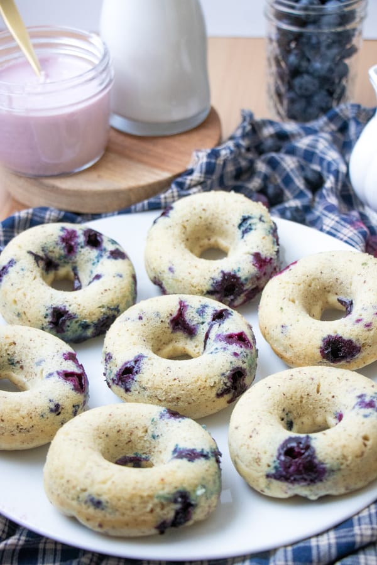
[request] width check, the blueberry at pixel 297,462 vs 8 millimeters: is it wider
[reply] yep
[request] How long would a straight line from the doughnut hole at pixel 131,446 to the blueberry at pixel 297,462 be? Answer in a sentence.
[reply] The 3D distance between the doughnut hole at pixel 131,446 and the blueberry at pixel 297,462 comes to 71 millimeters.
[request] depth from camera for the doughnut hole at pixel 131,446
Answer in a sentence.
[reply] The camera is separated from the doughnut hole at pixel 131,446 by 474 millimeters.
[request] How far does the doughnut hole at pixel 131,446 extend at its longest? Answer in a sentence.
[reply] Along its longest axis, the doughnut hole at pixel 131,446 measures 31 millimeters.
